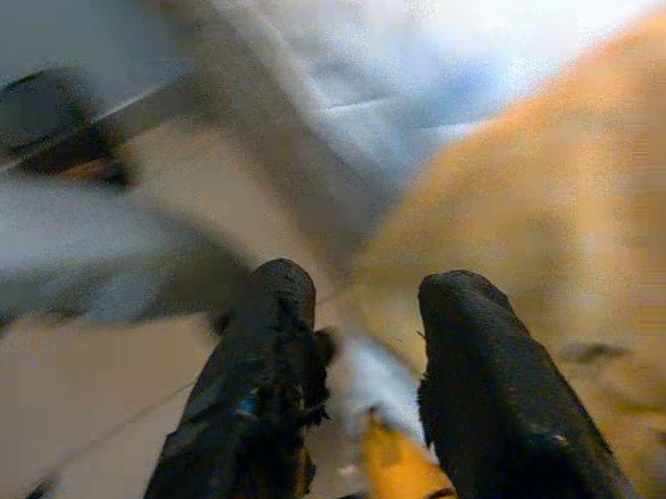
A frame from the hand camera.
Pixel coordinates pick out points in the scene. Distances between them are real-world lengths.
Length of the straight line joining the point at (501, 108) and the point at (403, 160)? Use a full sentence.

The distance separating the point at (501, 108) and the point at (403, 160) is roughly 8.1 centimetres.

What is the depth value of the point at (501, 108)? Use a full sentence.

The z-distance from the camera to the point at (501, 108) is 26.9 centimetres.

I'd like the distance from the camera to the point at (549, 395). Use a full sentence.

The picture puts the point at (549, 395) at a depth of 6.2 centimetres.

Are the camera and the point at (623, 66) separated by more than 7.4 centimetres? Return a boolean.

True

